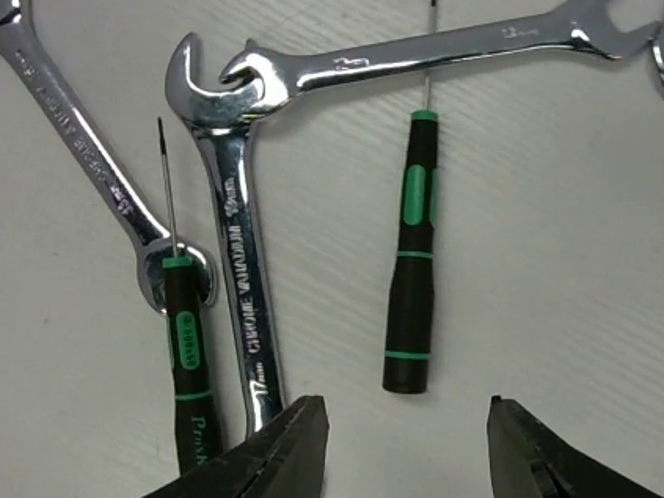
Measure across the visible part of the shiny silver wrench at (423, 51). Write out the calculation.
True size ≈ 12.3 cm
Opposite edges: (259, 81), (608, 18)
Size in pixels = √((608 - 259)² + (81 - 18)²) = 355 px
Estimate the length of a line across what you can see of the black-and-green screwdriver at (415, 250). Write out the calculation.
True size ≈ 11.3 cm
Opposite edges: (404, 393), (429, 72)
Size in pixels = √((429 - 404)² + (393 - 72)²) = 322 px
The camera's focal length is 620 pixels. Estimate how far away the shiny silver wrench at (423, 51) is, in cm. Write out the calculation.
Depth = focal length · true size / size in pixels = 620 · 12.3 / 355 = 21.5 cm
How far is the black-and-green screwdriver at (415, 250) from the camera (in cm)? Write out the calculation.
Depth = focal length · true size / size in pixels = 620 · 11.3 / 322 = 21.8 cm
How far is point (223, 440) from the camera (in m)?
0.23
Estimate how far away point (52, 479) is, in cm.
24.1
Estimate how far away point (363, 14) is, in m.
0.22
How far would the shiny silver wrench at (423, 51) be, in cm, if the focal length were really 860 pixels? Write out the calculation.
Depth = focal length · true size / size in pixels = 860 · 12.3 / 355 = 29.8 cm
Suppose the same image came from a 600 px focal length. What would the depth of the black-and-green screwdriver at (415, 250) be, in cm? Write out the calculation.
Depth = focal length · true size / size in pixels = 600 · 11.3 / 322 = 21.1 cm
